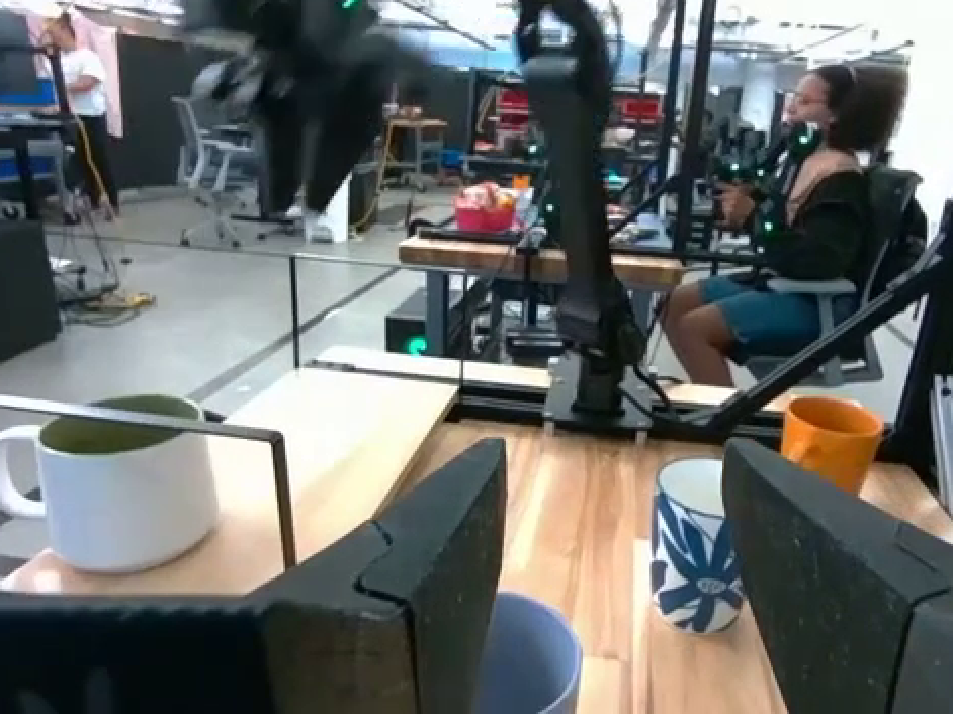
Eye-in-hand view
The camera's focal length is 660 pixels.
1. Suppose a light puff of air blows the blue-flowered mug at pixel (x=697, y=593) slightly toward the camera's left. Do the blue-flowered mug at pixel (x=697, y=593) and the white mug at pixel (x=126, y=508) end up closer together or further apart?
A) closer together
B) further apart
A
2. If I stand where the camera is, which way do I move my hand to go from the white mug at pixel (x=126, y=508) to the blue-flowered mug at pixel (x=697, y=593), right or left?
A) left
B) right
B
